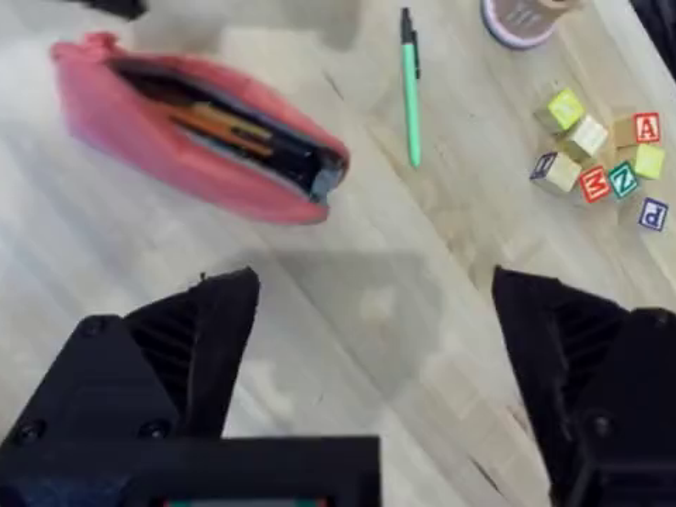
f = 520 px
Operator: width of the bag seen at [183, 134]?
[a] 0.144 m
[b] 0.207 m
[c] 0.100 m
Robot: c
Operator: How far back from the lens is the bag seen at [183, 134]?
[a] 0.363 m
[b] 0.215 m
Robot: a
